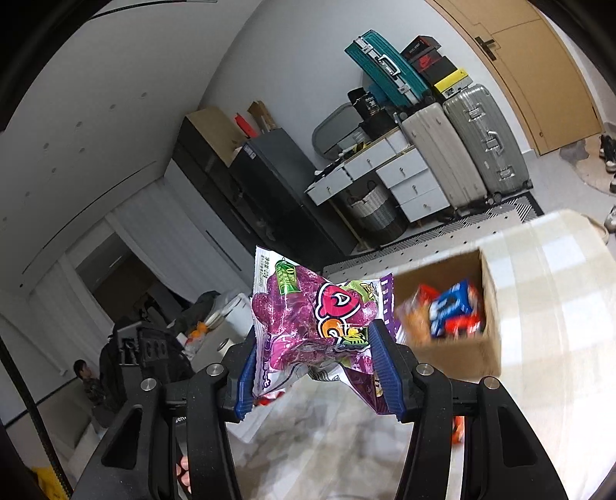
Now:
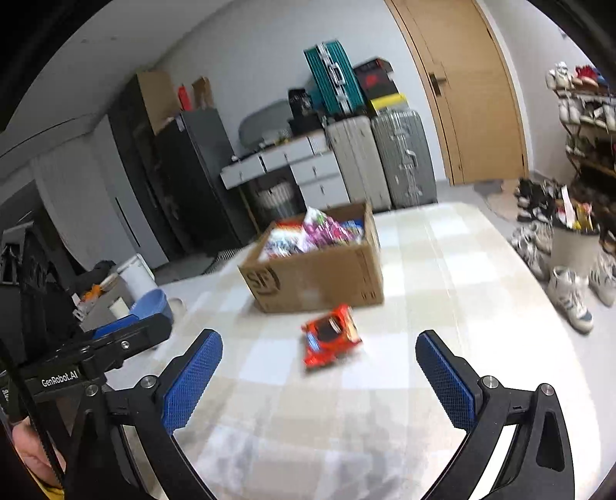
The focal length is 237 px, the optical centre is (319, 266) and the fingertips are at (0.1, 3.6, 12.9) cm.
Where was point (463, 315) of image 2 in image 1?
[573, 393]
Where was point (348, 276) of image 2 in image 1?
[467, 360]
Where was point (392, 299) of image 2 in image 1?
[508, 369]
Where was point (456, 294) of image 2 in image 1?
[572, 364]
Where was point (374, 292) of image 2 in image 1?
[493, 371]
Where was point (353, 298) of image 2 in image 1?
[471, 374]
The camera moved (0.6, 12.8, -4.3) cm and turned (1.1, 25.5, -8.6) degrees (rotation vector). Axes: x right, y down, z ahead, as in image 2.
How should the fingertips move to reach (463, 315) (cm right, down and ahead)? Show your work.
Match in image 1: (573, 393)
Lens distortion: too large to triangulate
Estimated depth: about 27.2 cm
Right of the camera: about 19.4 cm
Down from the camera: about 6.6 cm
Offset = (right, down, depth) - fingertips = (19.4, 6.6, 27.2) - (0.1, 3.6, 12.9) = (19.3, 3.0, 14.3) cm
Between the fingers? no
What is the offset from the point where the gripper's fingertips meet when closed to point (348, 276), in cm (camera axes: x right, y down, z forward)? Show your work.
Match in image 1: (467, 360)
Lens distortion: too large to triangulate
Estimated depth: about 33.0 cm
Right of the camera = (x - centre x) * depth / focal length = (348 - 319) * 33.0 / 237 = 4.0 cm
Down from the camera = (y - centre y) * depth / focal length = (276 - 266) * 33.0 / 237 = 1.4 cm
Offset = (right, down, depth) - fingertips = (4.0, 1.4, 33.0) - (0.1, 3.6, 12.9) = (3.9, -2.2, 20.1) cm
Between the fingers? no
